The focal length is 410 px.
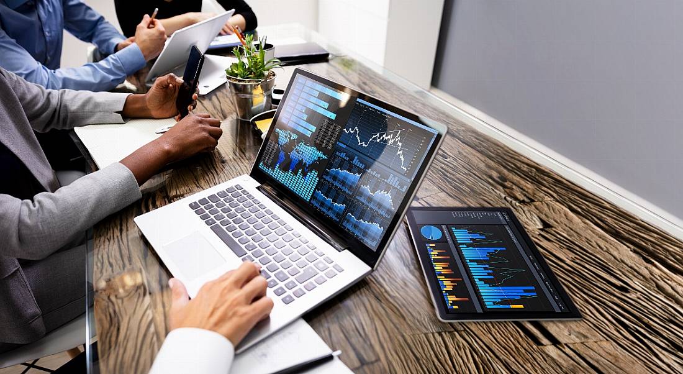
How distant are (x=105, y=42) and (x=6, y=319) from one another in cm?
129

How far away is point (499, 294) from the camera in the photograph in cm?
64

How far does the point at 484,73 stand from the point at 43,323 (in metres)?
2.83

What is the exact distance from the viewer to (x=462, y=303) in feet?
2.04

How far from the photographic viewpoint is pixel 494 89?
2852 mm

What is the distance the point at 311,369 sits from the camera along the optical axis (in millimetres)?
526

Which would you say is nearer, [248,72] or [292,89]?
[292,89]

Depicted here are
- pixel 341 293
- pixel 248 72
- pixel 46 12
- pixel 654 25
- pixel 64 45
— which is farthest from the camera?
pixel 64 45

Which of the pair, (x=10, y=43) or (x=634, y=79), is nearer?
(x=10, y=43)

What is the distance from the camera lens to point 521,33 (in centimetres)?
255

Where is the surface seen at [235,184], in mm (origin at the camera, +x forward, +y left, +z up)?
(856, 221, 5)

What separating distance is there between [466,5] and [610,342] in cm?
279

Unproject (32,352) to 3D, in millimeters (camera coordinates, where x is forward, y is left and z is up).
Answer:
(854, 644, -345)

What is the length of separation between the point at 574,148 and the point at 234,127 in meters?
2.15

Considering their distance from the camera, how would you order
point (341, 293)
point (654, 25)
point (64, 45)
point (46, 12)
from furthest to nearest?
point (64, 45), point (654, 25), point (46, 12), point (341, 293)

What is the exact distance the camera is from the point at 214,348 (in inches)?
20.1

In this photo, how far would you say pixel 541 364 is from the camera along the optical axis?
1.80ft

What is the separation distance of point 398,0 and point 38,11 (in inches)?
85.7

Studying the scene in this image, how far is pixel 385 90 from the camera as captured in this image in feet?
4.51

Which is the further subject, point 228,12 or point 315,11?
point 315,11

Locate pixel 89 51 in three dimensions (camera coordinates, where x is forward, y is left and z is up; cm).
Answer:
(168, 104, 56)

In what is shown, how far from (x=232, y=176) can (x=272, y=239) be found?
0.27 m

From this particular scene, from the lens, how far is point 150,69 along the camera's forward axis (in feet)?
4.83
